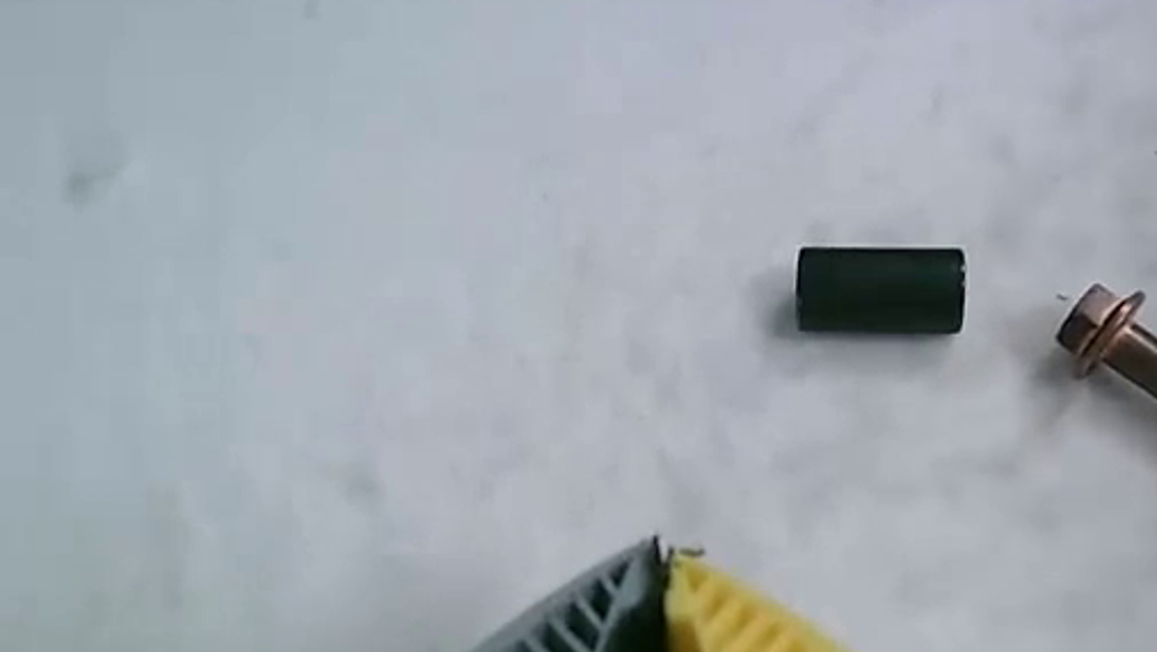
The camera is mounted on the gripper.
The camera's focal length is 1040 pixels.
Does the short black sleeve or the white tabletop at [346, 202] sit farther from the camera?
the white tabletop

Can u tell how long the short black sleeve is
[centimetres] No need to be exact.
3 centimeters

